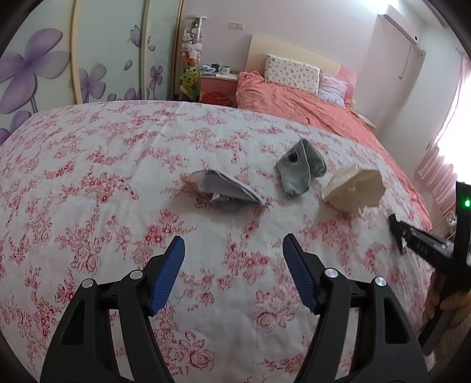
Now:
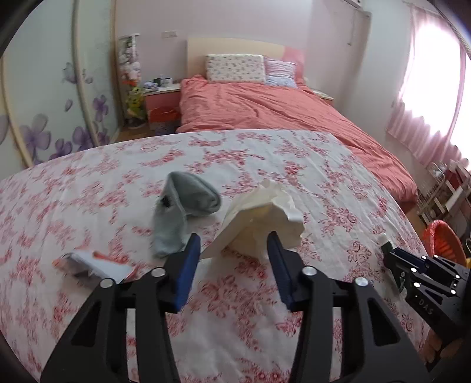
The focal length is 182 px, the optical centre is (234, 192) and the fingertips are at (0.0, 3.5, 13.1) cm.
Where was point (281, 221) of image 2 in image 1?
[377, 186]
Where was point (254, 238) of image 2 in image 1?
[350, 198]
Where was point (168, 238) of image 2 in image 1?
[296, 183]
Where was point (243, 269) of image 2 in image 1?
[339, 217]
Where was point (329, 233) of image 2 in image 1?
[382, 215]
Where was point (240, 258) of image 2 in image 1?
[336, 211]
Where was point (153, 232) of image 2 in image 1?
[276, 177]
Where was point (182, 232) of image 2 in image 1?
[307, 181]
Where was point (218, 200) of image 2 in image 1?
[324, 169]
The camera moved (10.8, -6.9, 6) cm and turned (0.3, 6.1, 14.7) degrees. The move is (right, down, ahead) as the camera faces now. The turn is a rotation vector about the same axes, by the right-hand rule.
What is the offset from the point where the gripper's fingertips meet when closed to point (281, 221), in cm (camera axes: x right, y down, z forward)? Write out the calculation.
In image 1: (377, 186)
Lens distortion: too large to triangulate
Estimated depth ≈ 11.9 cm
Right of the camera = (x - centre x) * depth / focal length = (281 - 234) * 11.9 / 182 = 3.1 cm
Down from the camera = (y - centre y) * depth / focal length = (221 - 192) * 11.9 / 182 = 1.9 cm
Offset = (right, down, depth) - fingertips = (3.1, 1.9, 11.9) - (0.0, 3.5, 13.1) = (3.1, -1.6, -1.2) cm
Is that point where the fingertips would close? no
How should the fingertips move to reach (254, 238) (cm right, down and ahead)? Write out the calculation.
In image 1: (350, 198)
Lens distortion: too large to triangulate
Estimated depth ≈ 13.6 cm
Right of the camera = (x - centre x) * depth / focal length = (254 - 234) * 13.6 / 182 = 1.5 cm
Down from the camera = (y - centre y) * depth / focal length = (238 - 192) * 13.6 / 182 = 3.4 cm
Offset = (right, down, depth) - fingertips = (1.5, 3.4, 13.6) - (0.0, 3.5, 13.1) = (1.5, -0.1, 0.5) cm
Is that point where the fingertips would close? maybe
